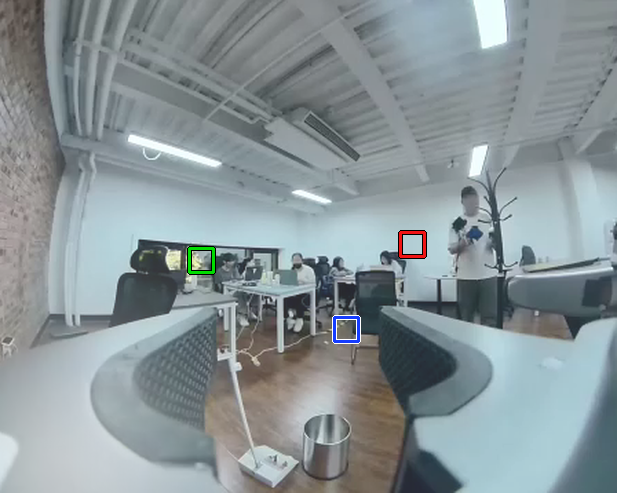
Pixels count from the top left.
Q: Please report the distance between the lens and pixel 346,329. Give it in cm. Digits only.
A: 310
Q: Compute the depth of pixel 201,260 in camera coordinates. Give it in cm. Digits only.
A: 385
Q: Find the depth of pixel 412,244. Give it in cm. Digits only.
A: 416
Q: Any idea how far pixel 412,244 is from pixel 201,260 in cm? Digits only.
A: 429
